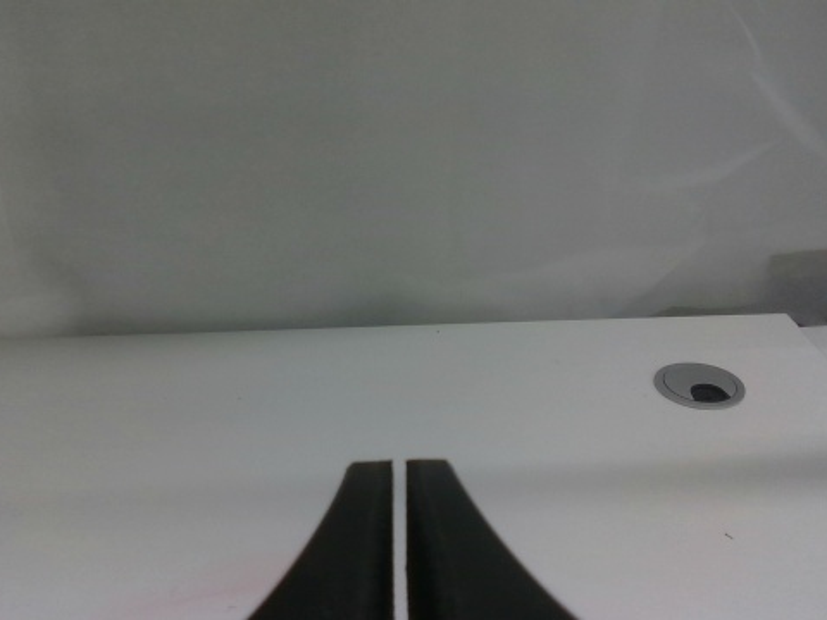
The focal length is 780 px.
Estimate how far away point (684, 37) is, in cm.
53.2
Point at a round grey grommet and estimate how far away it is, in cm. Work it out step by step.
Position in the image: (702, 386)
Edge pixels: (655, 386), (743, 386)
Span in pixels = 743 - 655 = 88 px
Actual span ≈ 5.6 cm
Distance = focal length * actual span / span in pixels = 780 * 5.6 / 88 = 49.6 cm
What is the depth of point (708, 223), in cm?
60.0
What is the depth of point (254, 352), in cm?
58.6
